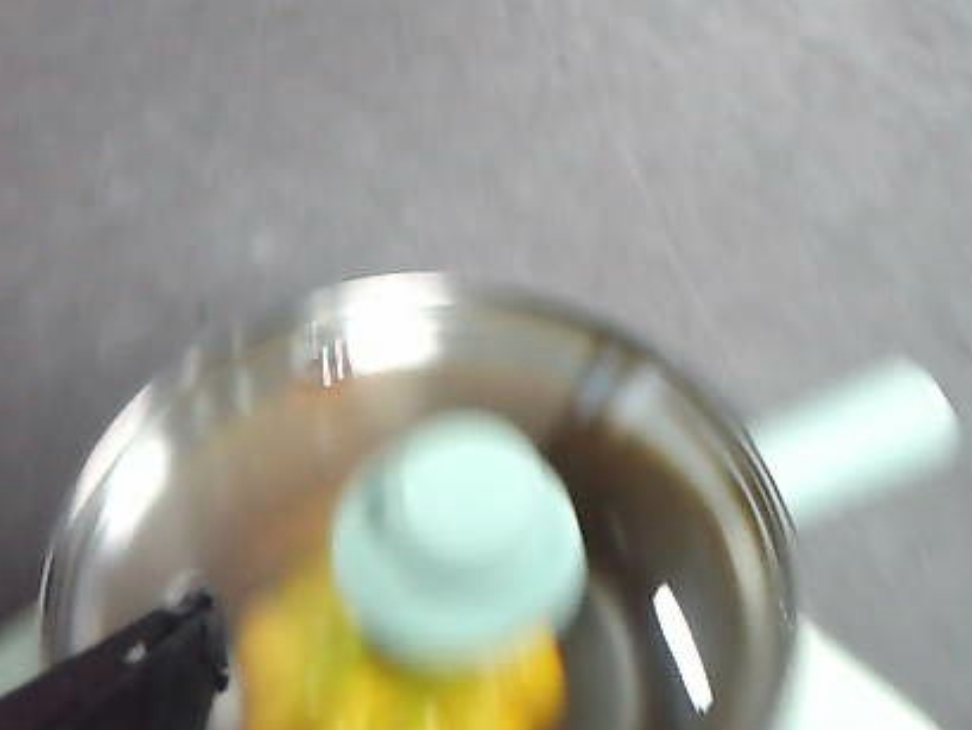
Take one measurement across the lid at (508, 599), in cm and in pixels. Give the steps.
Physical size ~ 15.4 cm
Endpoints: (43, 609), (787, 594)
Apparent size = sqrt((787 - 43)**2 + (609 - 594)**2) = 744 px
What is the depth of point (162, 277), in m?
0.42
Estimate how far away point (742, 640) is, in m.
0.24
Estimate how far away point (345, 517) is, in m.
0.21
